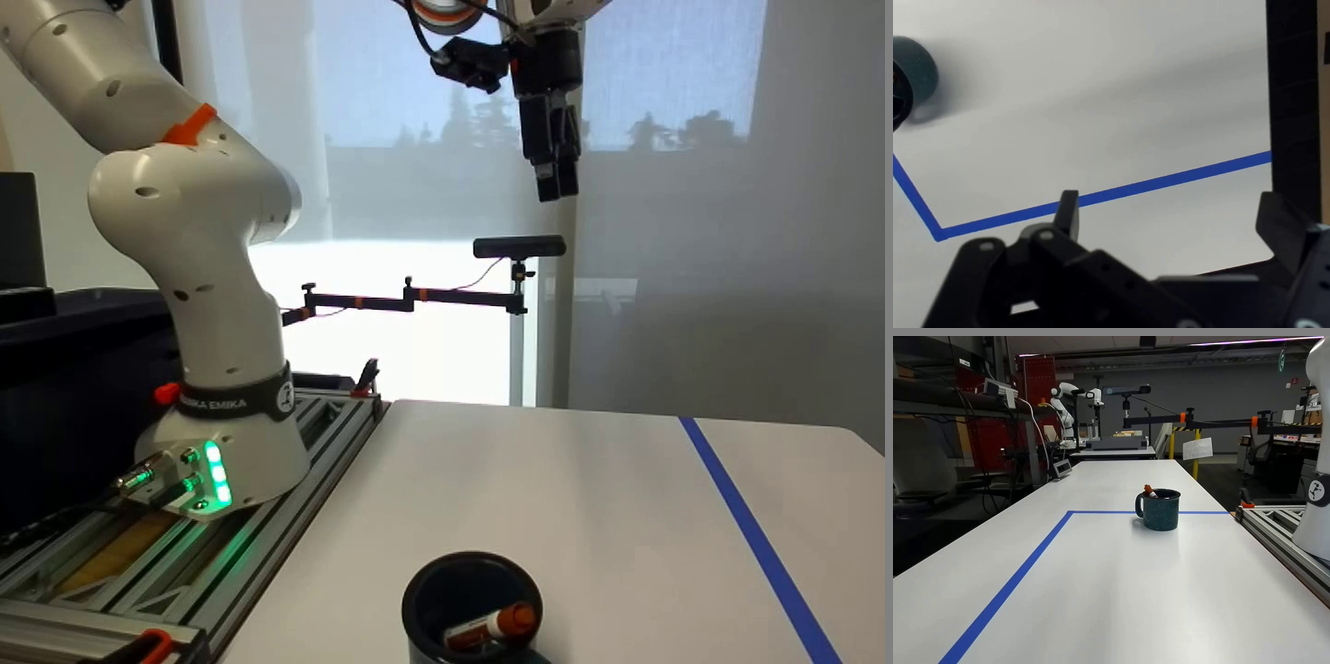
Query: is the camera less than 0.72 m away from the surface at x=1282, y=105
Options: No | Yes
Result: No
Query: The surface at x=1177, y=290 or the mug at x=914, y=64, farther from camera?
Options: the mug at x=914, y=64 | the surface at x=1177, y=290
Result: the mug at x=914, y=64
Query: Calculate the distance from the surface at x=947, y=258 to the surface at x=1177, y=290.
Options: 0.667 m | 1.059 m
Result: 0.667 m
